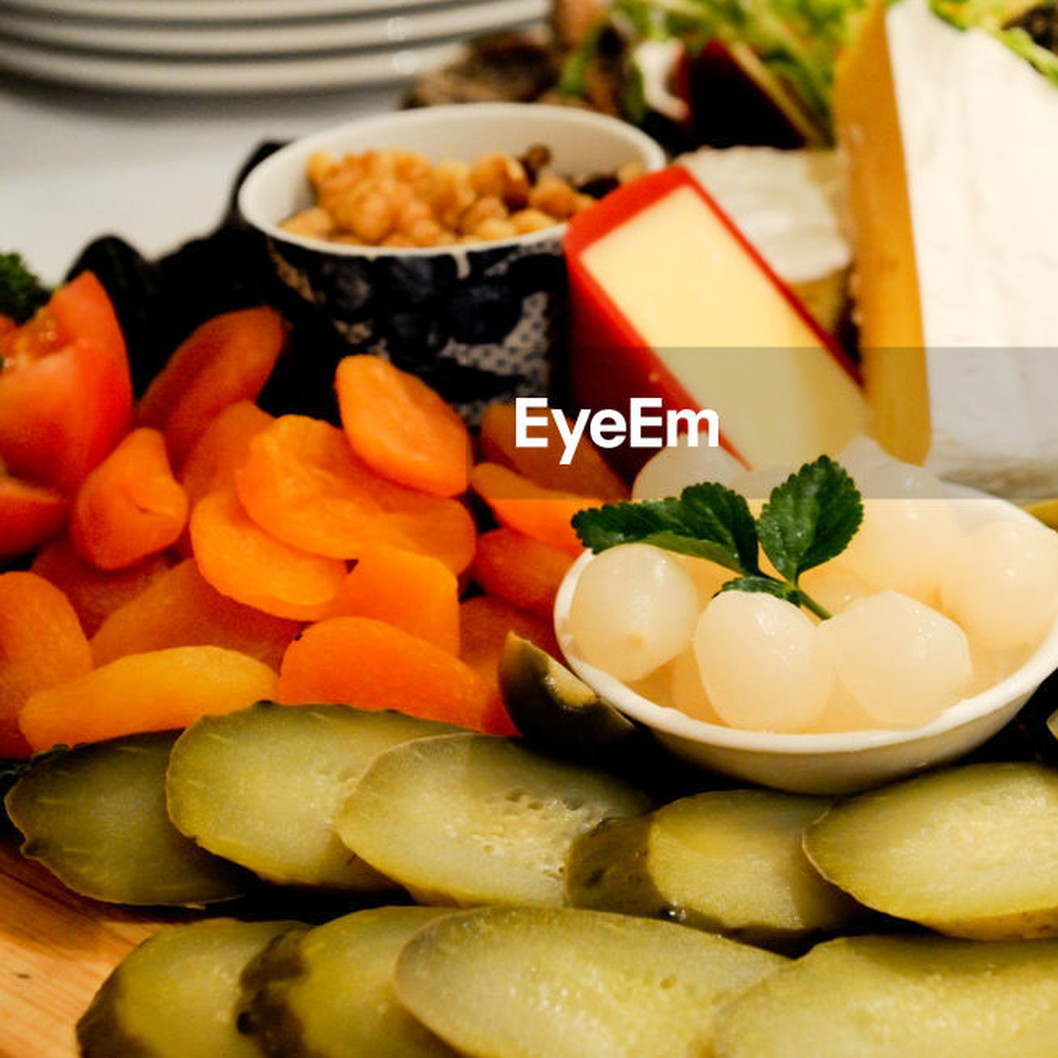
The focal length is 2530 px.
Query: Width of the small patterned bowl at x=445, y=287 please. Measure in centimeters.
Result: Approx. 8.1 cm.
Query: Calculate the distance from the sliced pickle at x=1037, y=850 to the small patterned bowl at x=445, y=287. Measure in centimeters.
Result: Approx. 17.3 cm.
